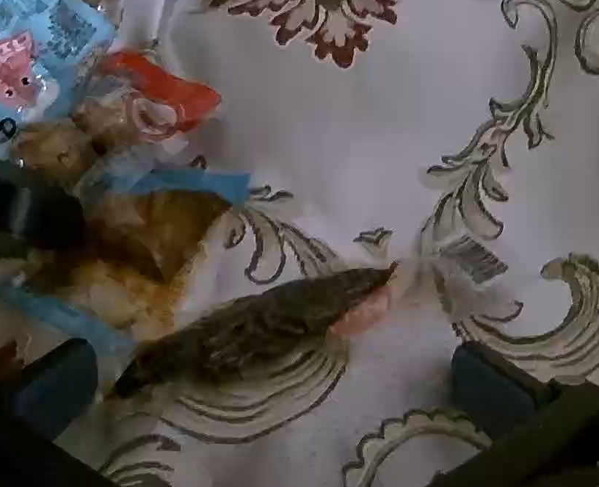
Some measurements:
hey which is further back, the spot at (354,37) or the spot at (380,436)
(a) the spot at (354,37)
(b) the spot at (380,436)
a
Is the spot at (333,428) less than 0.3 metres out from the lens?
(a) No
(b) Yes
b
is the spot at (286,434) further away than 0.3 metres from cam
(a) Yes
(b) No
b
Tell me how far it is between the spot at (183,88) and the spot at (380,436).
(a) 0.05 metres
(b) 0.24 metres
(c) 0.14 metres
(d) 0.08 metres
c
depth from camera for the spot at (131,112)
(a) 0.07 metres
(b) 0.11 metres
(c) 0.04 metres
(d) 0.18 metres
d
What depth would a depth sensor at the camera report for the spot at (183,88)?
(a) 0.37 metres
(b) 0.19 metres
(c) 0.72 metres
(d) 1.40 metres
b
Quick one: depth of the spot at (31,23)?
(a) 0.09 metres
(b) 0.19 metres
b
